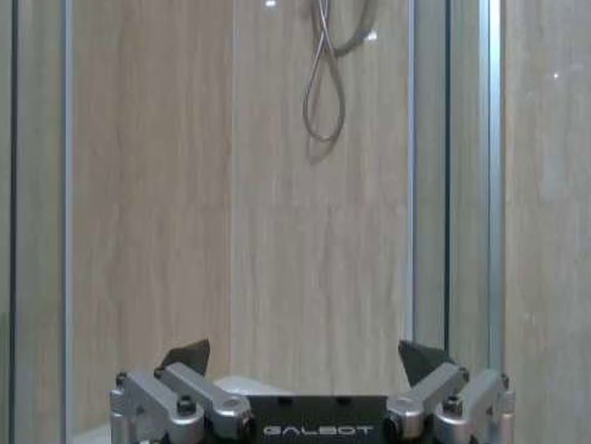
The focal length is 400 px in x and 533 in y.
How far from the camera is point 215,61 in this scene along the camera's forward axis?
134.2cm

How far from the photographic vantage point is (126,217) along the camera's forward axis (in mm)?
1067

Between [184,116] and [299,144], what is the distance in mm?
363

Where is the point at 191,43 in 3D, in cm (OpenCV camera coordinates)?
(-33.0, -42.7, 126.7)

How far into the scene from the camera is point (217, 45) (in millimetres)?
1354

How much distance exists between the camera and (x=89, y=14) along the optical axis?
0.97 meters

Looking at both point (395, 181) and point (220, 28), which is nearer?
point (395, 181)

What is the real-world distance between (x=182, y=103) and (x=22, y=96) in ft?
2.32

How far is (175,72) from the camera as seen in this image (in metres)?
1.22

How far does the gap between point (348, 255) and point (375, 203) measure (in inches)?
5.14

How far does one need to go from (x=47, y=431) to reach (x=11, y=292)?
0.481 ft

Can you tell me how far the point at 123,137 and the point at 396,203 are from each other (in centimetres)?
73.9

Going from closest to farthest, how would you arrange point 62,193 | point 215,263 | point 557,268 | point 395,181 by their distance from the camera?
point 62,193 → point 557,268 → point 395,181 → point 215,263

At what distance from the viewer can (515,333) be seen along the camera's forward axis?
0.90m

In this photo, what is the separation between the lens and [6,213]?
532 mm

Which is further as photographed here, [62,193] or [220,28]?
[220,28]

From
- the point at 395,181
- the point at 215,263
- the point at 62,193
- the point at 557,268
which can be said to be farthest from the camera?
the point at 215,263

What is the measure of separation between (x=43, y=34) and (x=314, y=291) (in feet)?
2.72

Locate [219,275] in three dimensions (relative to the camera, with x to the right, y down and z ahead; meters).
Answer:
(-0.249, 0.132, 1.322)

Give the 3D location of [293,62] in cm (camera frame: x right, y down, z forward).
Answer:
(-0.3, -37.2, 124.8)

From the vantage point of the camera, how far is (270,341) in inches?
49.12

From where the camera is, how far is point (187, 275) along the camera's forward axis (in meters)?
1.23

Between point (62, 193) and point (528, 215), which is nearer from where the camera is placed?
point (62, 193)
